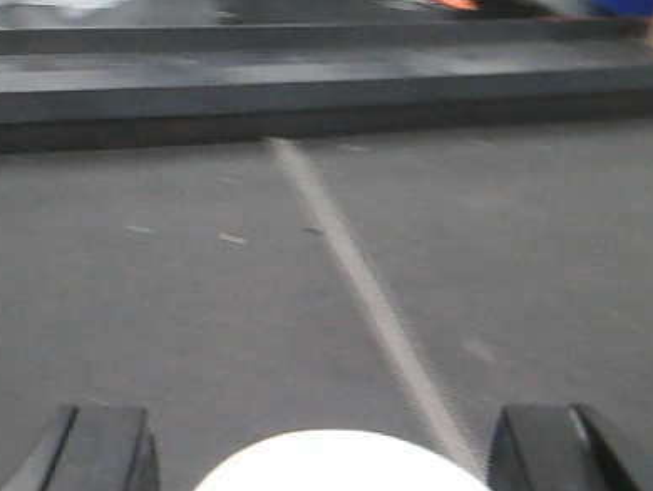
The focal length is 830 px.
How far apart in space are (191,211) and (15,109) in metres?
0.25

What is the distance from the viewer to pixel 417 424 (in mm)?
662

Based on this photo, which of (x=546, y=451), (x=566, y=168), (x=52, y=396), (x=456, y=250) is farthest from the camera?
(x=566, y=168)

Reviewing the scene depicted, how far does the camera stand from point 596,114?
1220 millimetres

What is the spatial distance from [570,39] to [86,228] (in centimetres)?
95.6

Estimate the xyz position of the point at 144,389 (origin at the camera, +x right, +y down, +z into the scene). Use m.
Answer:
(-0.143, 0.114, 0.657)

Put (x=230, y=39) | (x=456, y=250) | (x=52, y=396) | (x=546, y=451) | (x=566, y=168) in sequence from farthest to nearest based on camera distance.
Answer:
1. (x=230, y=39)
2. (x=566, y=168)
3. (x=456, y=250)
4. (x=52, y=396)
5. (x=546, y=451)

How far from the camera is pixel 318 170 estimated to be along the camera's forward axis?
0.98 meters

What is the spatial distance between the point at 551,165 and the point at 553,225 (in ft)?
0.45

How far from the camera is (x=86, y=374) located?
65.7 centimetres

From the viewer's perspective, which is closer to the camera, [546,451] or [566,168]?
[546,451]

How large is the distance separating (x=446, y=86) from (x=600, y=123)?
23.9cm

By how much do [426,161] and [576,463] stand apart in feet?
3.03

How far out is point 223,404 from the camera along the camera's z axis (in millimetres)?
653

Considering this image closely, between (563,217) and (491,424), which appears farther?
(563,217)

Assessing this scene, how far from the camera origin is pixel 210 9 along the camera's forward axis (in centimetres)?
156.6

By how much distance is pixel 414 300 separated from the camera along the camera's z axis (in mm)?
796

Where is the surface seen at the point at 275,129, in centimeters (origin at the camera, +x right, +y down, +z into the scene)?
(-6.5, -14.8, 105.8)

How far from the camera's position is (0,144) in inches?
37.67

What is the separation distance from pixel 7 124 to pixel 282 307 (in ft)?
1.38

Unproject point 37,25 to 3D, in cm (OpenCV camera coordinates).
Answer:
(-49.0, -37.3, 141.4)

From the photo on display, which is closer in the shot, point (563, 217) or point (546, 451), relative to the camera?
point (546, 451)

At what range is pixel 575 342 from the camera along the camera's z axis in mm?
769
